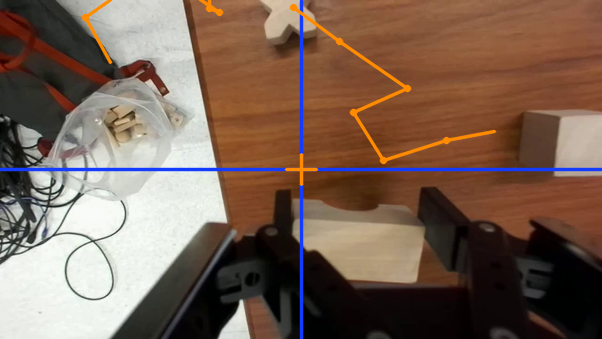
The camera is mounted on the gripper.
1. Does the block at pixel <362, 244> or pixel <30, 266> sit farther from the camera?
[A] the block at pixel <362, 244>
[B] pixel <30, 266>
B
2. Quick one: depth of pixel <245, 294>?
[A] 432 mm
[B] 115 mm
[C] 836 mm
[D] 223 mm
B
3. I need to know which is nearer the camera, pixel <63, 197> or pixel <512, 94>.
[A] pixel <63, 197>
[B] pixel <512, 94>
B
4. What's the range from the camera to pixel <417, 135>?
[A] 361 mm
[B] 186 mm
B
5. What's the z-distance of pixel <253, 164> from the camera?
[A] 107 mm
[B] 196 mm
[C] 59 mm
B
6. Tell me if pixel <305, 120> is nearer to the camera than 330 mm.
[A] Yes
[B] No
A
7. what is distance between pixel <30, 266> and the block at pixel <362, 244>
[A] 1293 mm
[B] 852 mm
A
